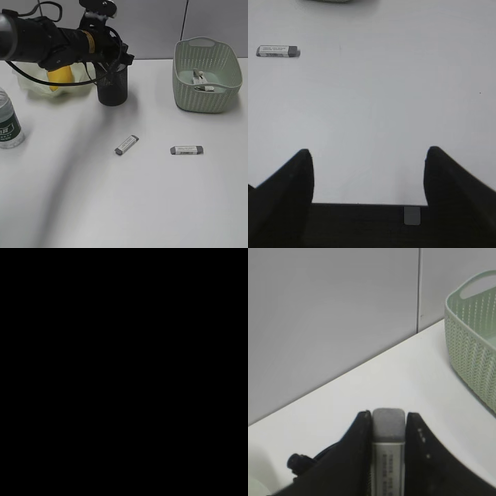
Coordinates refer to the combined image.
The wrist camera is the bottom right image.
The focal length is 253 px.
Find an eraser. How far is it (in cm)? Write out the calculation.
Location: (388, 447)
Edge pixels: (372, 451), (403, 452)
Apparent size = sqrt((403 - 372)**2 + (452 - 451)**2) = 31 px
Real size ~ 1.3 cm
Distance = focal length * real size / apparent size = 253 * 1.3 / 31 = 10.6 cm
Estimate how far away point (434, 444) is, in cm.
8.8
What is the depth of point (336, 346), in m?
0.31
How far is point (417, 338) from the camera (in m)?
0.38
